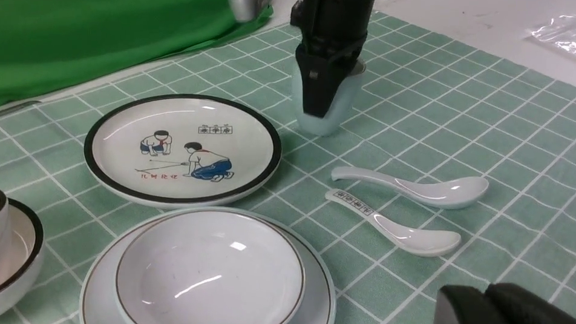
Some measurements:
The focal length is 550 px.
Query: Can you see whether point (292,257) or point (325,132) is farther from the camera?
Result: point (325,132)
Query: Depth check: is point (397,184) in front of point (170,321) from the camera's point of view?
Result: no
Query: distance camera point (509,240)
Use mm.
Result: 494mm
Query: Find the distance between point (408,122) and the camera. Use mm.
Result: 649mm
Query: Estimate depth: point (451,177). Use mm.
Result: 566mm
